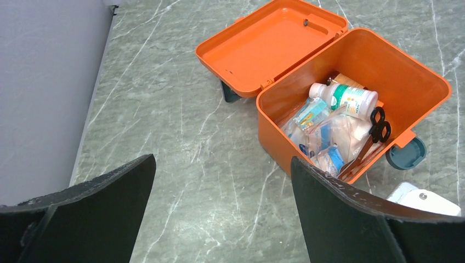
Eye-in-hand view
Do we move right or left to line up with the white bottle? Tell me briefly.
Easy: right.
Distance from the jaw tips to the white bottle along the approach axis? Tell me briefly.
201 millimetres from the fingertips.
